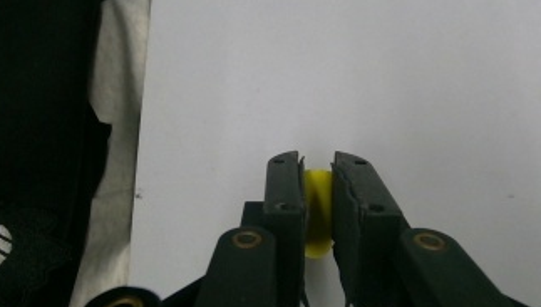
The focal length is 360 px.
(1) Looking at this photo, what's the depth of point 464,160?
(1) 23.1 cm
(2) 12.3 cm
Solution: (2) 12.3 cm
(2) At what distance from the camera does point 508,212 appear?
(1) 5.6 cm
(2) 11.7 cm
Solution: (2) 11.7 cm
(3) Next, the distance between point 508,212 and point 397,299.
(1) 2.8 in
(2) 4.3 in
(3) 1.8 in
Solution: (1) 2.8 in
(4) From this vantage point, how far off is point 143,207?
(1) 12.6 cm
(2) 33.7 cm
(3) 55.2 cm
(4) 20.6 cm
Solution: (1) 12.6 cm
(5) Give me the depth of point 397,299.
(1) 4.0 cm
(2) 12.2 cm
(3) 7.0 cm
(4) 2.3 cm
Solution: (3) 7.0 cm
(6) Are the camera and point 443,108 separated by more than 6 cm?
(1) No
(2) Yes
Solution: (2) Yes
